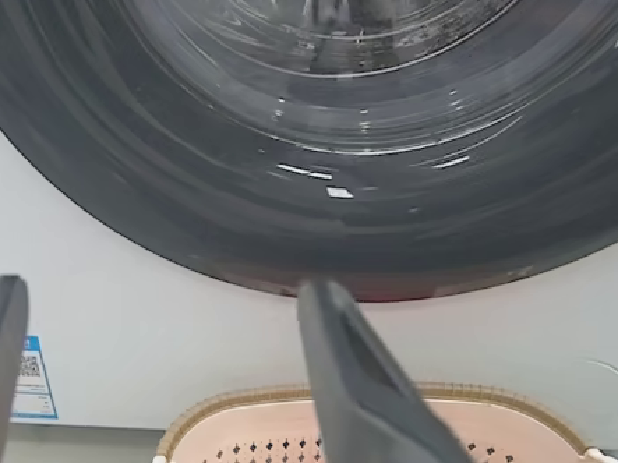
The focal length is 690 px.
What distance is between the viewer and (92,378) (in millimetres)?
537

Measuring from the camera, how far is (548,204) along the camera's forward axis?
0.397m

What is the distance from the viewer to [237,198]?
1.301ft

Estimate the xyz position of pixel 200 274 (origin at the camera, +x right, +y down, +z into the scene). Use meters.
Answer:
(-0.069, 0.028, 0.432)

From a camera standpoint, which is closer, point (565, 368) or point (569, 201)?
point (569, 201)

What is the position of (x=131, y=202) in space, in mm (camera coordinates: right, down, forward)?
(-103, -15, 392)

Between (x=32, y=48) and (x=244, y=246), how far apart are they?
166mm

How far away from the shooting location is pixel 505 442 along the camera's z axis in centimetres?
50.4

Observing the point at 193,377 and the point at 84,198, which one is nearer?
the point at 84,198

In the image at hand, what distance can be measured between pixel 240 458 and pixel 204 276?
0.131 metres

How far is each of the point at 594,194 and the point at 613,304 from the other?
0.145m

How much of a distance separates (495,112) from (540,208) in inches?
2.35

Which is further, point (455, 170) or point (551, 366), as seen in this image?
point (551, 366)

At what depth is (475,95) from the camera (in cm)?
41.6

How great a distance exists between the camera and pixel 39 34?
0.343 meters

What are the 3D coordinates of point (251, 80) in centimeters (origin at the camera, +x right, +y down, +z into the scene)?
(-3.5, -9.3, 42.4)

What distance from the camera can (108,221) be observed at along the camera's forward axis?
400 millimetres

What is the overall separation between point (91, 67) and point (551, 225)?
0.265 metres

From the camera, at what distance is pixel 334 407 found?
3.40 inches

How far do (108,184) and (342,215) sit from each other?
0.136m

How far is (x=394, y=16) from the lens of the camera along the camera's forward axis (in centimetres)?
41.5
